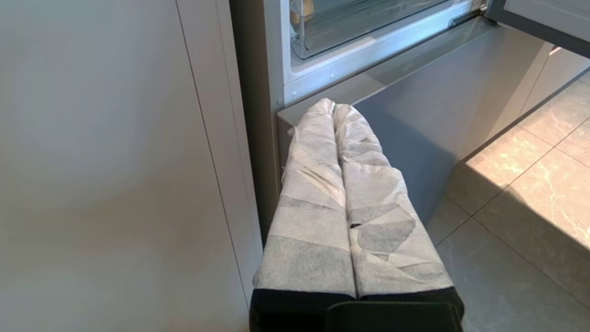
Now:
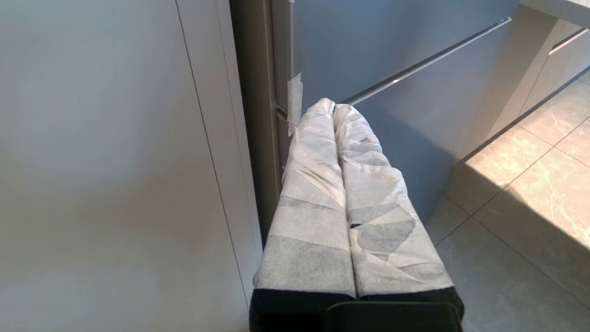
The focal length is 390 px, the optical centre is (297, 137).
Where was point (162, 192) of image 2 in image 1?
[162, 192]
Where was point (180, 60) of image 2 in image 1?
[179, 61]
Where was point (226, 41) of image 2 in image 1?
[226, 41]
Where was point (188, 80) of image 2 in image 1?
[188, 80]
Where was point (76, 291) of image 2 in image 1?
[76, 291]
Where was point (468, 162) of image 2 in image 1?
[468, 162]
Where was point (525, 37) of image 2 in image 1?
[525, 38]
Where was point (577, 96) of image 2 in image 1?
[577, 96]
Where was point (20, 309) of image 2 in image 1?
[20, 309]
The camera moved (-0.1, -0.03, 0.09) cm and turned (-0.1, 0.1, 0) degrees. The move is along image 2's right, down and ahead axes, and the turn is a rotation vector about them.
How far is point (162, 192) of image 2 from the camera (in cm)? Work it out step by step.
Match in image 1: (162, 192)
Lens distortion: small
Without the rotation = (162, 192) rotated by (0.1, -0.1, 0) degrees = (161, 191)
Parallax in x = 161 - 162 = -1 px, too small to triangulate
Depth by eye ≈ 61.2 cm
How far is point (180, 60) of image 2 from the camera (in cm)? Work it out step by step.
Match in image 1: (179, 61)
Lens distortion: small
Without the rotation = (179, 61) rotated by (0.1, -0.1, 0) degrees = (178, 60)
Parallax in x = 178 - 180 = -2 px, too small to triangulate
Depth by eye ≈ 50.1 cm
